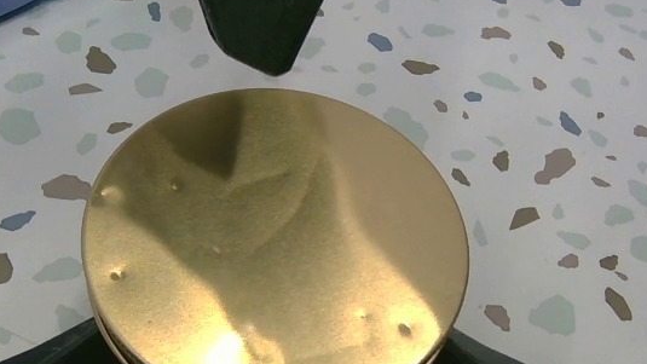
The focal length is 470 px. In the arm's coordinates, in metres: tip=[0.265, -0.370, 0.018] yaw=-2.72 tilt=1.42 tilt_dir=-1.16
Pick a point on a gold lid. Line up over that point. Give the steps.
Gold lid: at (273, 250)
Where the gripper would land: (267, 319)
Offset right in the image ≈ -0.001 m
Offset up in the image ≈ -0.009 m, after correcting for the viewing angle (in raw pixels, the point is above the landing spot)
Image right, in the arm's axes = (cos(yaw), sin(yaw)) = (cos(-2.72), sin(-2.72)) = (-0.912, -0.409)
Image up, in the arm's axes = (-sin(yaw), cos(yaw)) = (0.409, -0.912)
Move = offset right * image right + offset up * image up = -0.001 * (-0.912, -0.409) + (-0.009) * (0.409, -0.912) = (-0.003, 0.009) m
Goal = tip + move = (0.265, -0.370) + (-0.003, 0.009) = (0.262, -0.361) m
Length of the move = sqrt((-0.003)^2 + 0.009^2) = 0.009 m
Lined up to begin with (within 0.02 m)? 0.009 < 0.02, so yes
